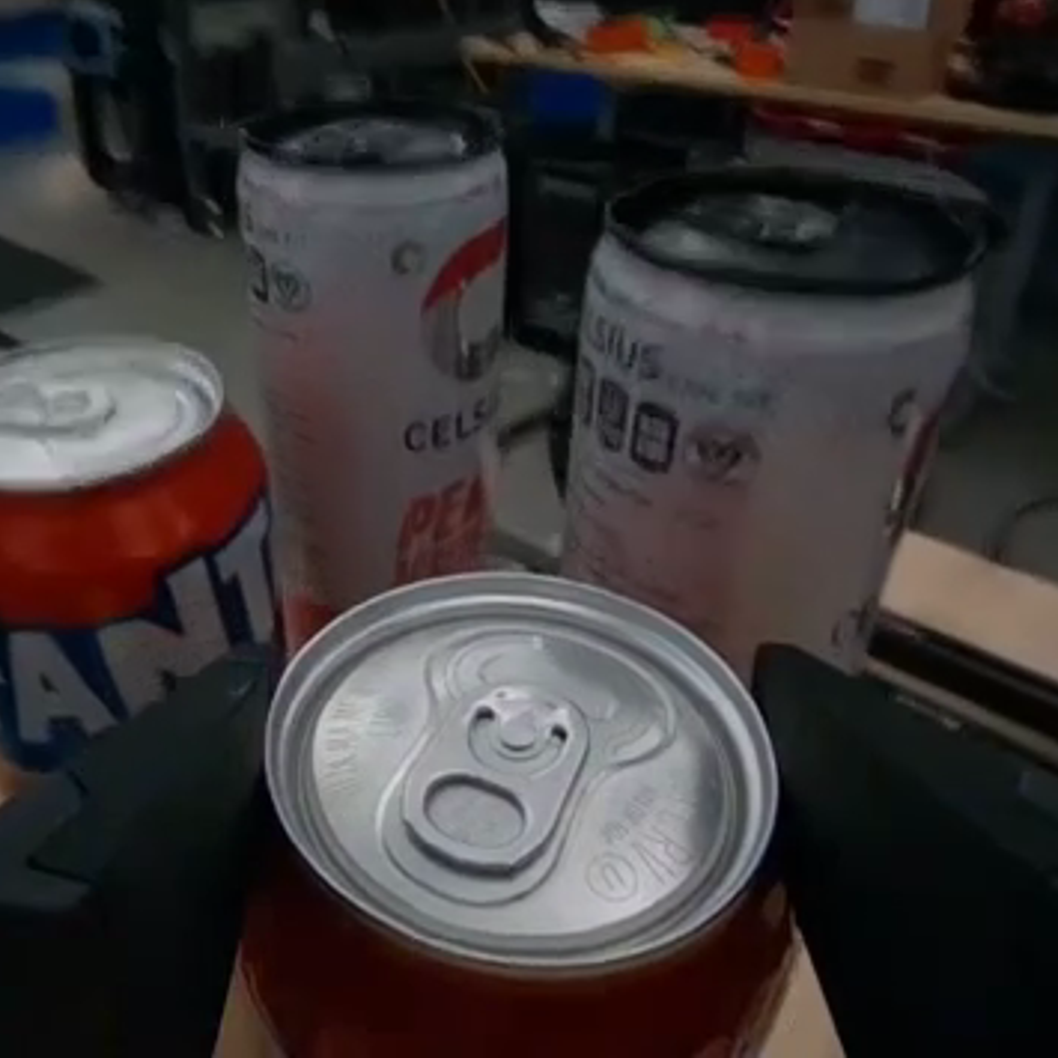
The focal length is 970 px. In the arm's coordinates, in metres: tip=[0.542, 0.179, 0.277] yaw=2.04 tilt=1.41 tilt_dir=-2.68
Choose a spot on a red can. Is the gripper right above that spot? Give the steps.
Red can: at (520, 806)
Going straight down, the gripper lands at: (510, 698)
Gap right in the image ≈ -0.001 m
Gap up in the image ≈ -0.020 m
Image right, in the arm's axes = (cos(yaw), sin(yaw)) = (cos(2.04), sin(2.04)) = (-0.452, 0.892)
Image up, in the arm's axes = (-sin(yaw), cos(yaw)) = (-0.892, -0.452)
Move = gap right × image right + gap up × image up = -0.001 × (-0.452, 0.892) + (-0.020) × (-0.892, -0.452) = (0.018, 0.008) m
Target = tip + move = (0.542, 0.179) + (0.018, 0.008) = (0.560, 0.187) m
Distance to move = √(0.018² + 0.008²) = 0.01970 m
Lined up (within 0.02 m)? 0.01970 < 0.02, so yes
